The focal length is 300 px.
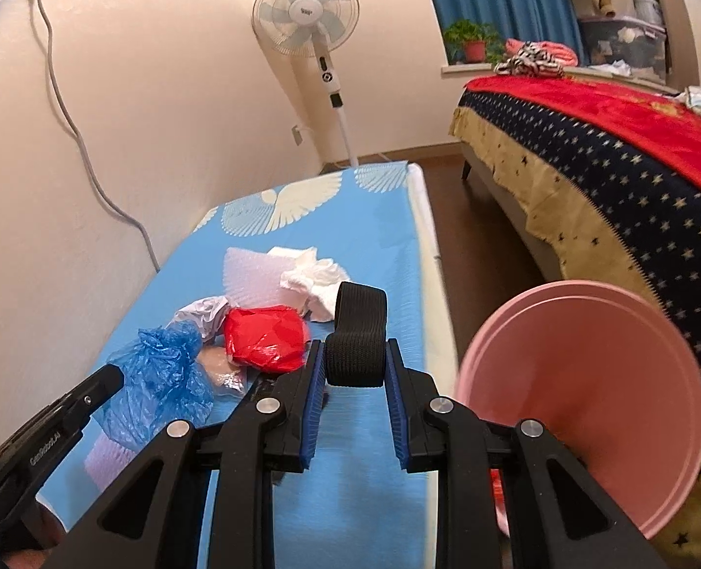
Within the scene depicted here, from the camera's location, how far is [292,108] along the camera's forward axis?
1209 millimetres

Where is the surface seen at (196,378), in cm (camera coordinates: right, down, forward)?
(-9.9, 6.1, 16.9)

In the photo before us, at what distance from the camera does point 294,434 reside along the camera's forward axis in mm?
70

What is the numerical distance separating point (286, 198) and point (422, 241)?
322mm

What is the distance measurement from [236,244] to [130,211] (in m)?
0.214

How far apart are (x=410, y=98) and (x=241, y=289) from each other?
55.87 inches

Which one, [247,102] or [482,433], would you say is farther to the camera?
[247,102]

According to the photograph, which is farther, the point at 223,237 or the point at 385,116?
the point at 385,116

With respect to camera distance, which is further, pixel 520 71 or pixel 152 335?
pixel 520 71

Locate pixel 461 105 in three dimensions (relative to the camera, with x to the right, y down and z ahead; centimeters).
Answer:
(41.1, -66.4, 91.8)

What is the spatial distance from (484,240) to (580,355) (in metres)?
0.715

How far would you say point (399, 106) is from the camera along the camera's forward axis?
1.315 m

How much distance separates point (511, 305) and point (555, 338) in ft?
0.271

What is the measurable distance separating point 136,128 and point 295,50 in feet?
3.001

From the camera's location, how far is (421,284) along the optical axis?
0.270m

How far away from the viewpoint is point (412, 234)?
13.17 inches

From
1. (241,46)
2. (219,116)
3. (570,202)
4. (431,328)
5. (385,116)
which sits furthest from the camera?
(385,116)

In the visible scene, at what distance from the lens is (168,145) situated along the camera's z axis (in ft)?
1.642

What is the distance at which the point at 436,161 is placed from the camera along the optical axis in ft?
4.705

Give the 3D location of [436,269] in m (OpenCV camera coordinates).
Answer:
(0.083, -0.015, 0.283)

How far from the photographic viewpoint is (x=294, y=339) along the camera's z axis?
0.806 ft

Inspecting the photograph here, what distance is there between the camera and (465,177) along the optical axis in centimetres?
116.3

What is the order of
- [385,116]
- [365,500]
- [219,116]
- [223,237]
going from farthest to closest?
[385,116] → [219,116] → [223,237] → [365,500]
